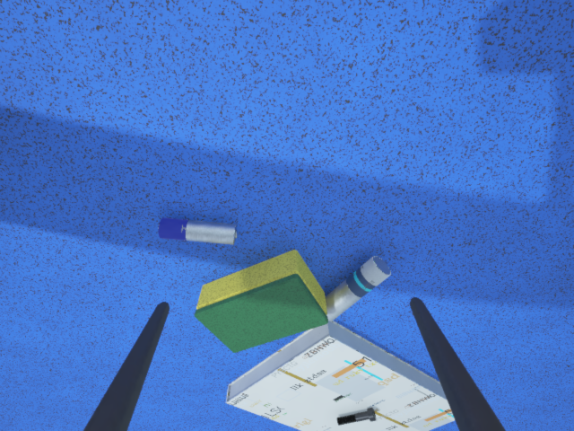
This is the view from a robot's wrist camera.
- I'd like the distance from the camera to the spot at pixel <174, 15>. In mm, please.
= 152
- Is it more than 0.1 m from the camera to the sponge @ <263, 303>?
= yes
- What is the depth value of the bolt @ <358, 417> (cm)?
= 33.8
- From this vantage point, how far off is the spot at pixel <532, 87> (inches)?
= 6.8
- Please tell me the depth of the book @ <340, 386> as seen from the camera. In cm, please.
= 31.6
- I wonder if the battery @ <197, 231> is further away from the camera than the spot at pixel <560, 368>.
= no
